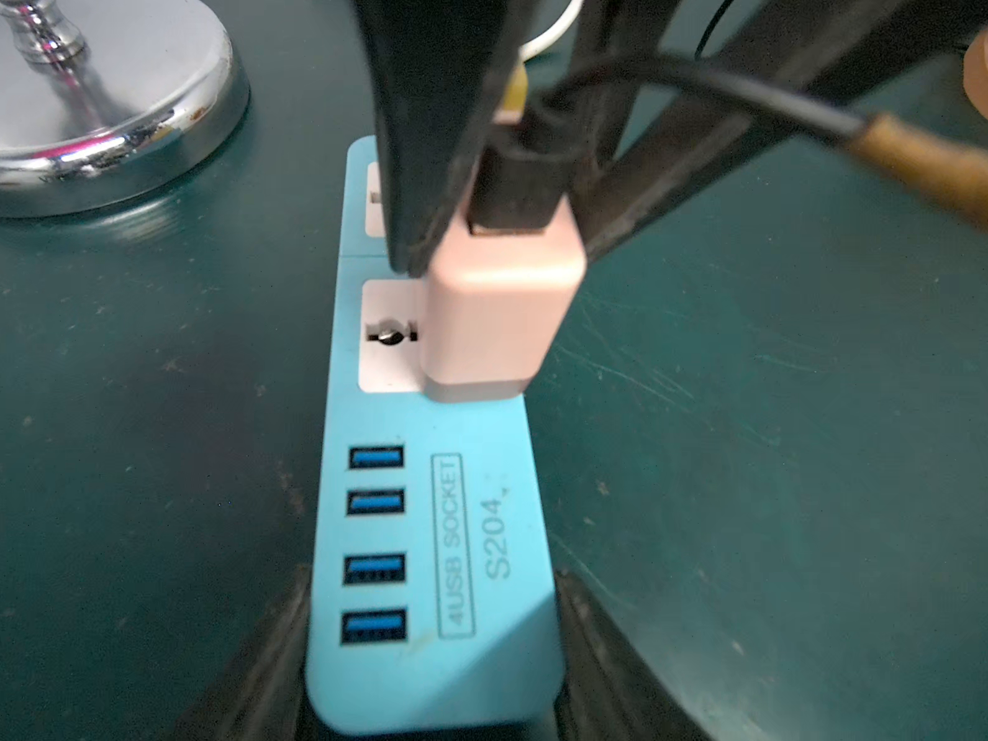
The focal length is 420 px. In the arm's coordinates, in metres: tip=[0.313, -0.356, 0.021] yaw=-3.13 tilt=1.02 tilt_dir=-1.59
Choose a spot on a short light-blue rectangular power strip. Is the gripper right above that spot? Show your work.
Short light-blue rectangular power strip: pixel (432, 649)
Going straight down, the gripper lands at: (438, 596)
Gap right in the picture ≈ -0.002 m
Gap up in the picture ≈ -0.009 m
Picture right, in the arm's axes = (cos(yaw), sin(yaw)) = (cos(-3.13), sin(-3.13)) = (-1.000, -0.012)
Picture up, in the arm's axes = (-sin(yaw), cos(yaw)) = (0.012, -1.000)
Move = gap right × picture right + gap up × picture up = -0.002 × (-1.000, -0.012) + (-0.009) × (0.012, -1.000) = (0.002, 0.009) m
Target = tip + move = (0.313, -0.356) + (0.002, 0.009) = (0.315, -0.347) m
Distance to move = √(0.002² + 0.009²) = 0.009 m
Lined up (within 0.02 m)? 0.009 < 0.02, so yes
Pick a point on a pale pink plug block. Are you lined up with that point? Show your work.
Pale pink plug block: pixel (498, 286)
Going straight down, the gripper lands at: (438, 596)
Gap right in the picture ≈ 0.007 m
Gap up in the picture ≈ 0.039 m
Picture right, in the arm's axes = (cos(yaw), sin(yaw)) = (cos(-3.13), sin(-3.13)) = (-1.000, -0.012)
Picture up, in the arm's axes = (-sin(yaw), cos(yaw)) = (0.012, -1.000)
Move = gap right × picture right + gap up × picture up = 0.007 × (-1.000, -0.012) + 0.039 × (0.012, -1.000) = (-0.007, -0.039) m
Target = tip + move = (0.313, -0.356) + (-0.007, -0.039) = (0.306, -0.395) m
Distance to move = √((-0.007)² + (-0.039)²) = 0.040 m
Lined up (within 0.02 m)? 0.040 ≥ 0.02, so no
